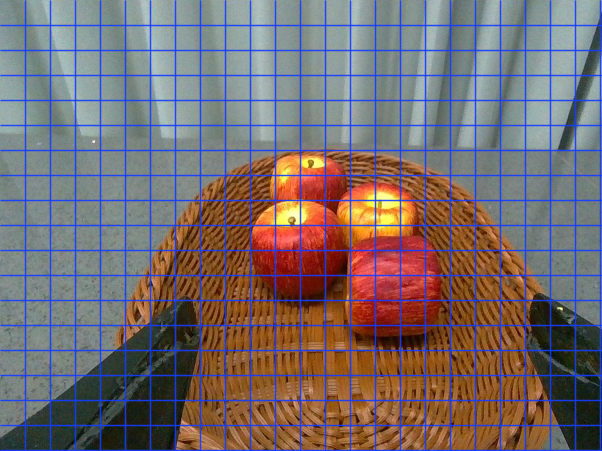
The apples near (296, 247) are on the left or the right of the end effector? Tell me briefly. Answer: Left.
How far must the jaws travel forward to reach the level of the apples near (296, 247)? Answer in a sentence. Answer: It's 15 centimetres.
